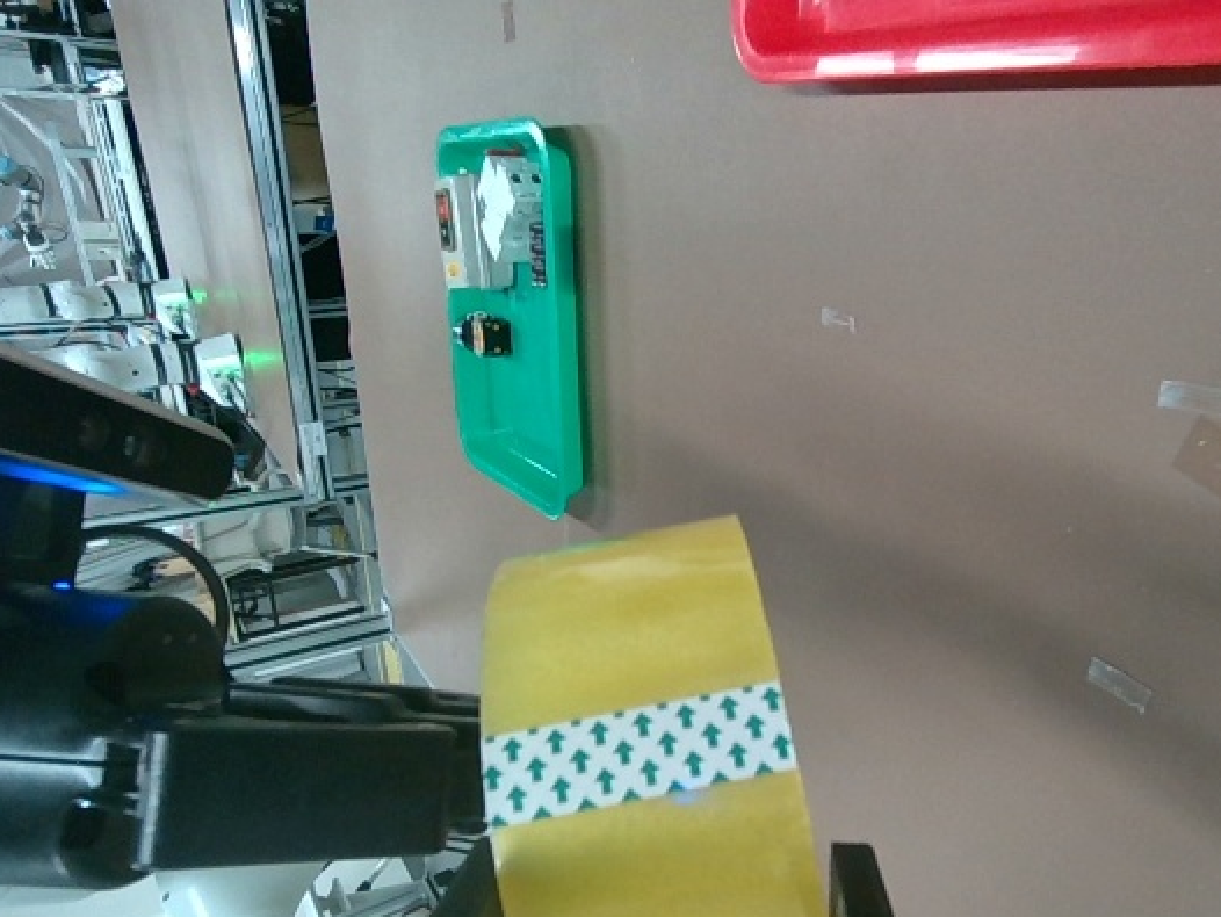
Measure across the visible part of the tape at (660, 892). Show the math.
True size ≈ 4.7 cm
Opposite edges: (495, 843), (800, 780)
Size in the image = √((800 − 495)² + (843 − 780)²) = 311 px
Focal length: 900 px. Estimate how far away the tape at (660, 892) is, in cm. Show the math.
Distance from the camera = focal length × true size ÷ size in the image = 900 × 4.7 ÷ 311 = 13.6 cm
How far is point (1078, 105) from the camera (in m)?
0.361
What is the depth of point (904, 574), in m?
0.501
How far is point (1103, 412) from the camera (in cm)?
38.1
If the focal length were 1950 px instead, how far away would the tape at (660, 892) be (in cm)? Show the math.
Distance from the camera = focal length × true size ÷ size in the image = 1950 × 4.7 ÷ 311 = 29.5 cm
